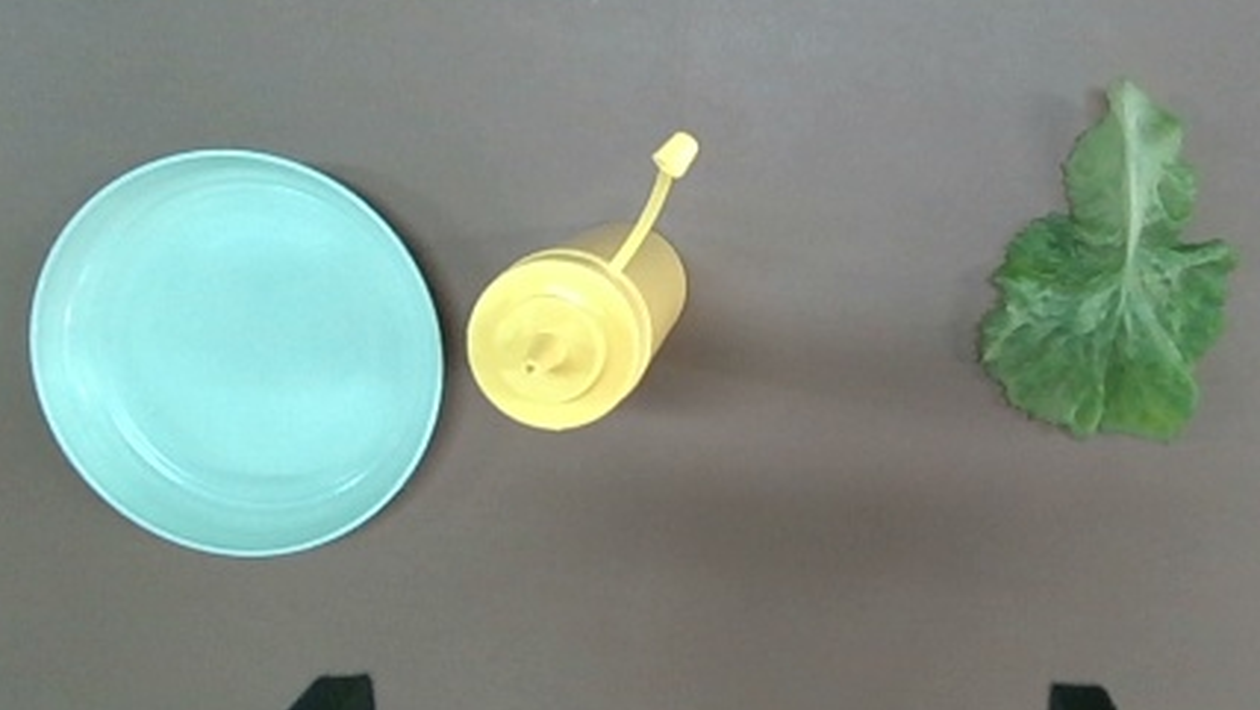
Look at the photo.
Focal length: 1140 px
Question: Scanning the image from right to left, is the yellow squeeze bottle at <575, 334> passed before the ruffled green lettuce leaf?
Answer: no

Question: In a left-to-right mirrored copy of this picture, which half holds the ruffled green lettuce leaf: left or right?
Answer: left

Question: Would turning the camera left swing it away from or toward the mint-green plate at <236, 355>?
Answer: toward

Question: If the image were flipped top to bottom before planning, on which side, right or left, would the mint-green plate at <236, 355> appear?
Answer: left

